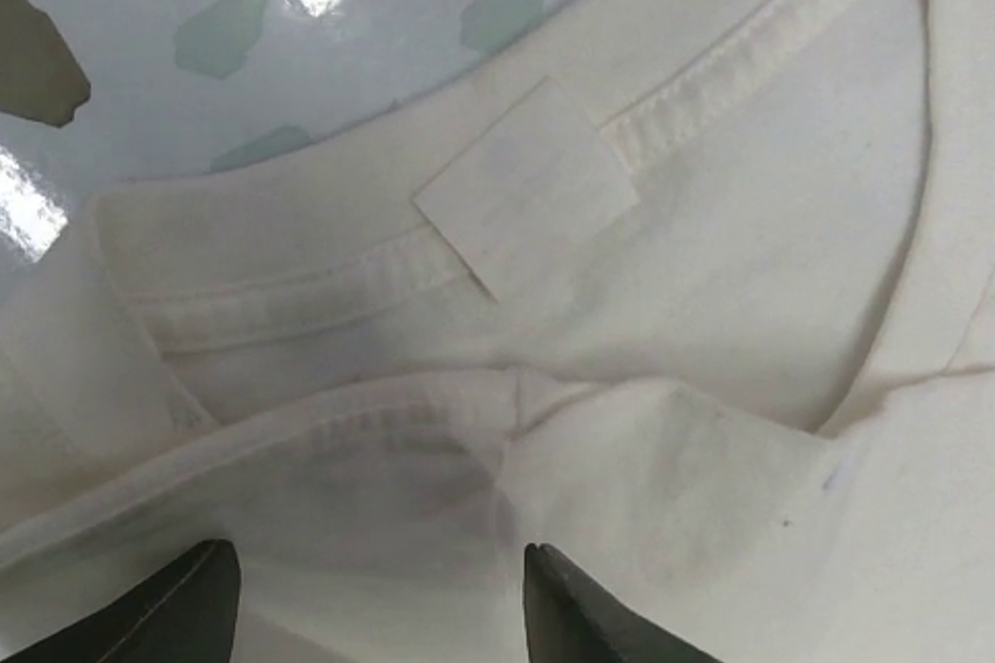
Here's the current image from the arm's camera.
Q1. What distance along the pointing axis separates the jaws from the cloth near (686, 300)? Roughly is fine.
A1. That'd be 4 centimeters.

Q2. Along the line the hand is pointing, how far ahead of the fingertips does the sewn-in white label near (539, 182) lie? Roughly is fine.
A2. That'd be 4 centimeters.

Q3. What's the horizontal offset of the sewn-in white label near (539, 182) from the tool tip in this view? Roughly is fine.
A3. Around 3 centimeters to the right.

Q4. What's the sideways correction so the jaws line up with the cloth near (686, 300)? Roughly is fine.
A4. Probably 6 centimeters to the right.

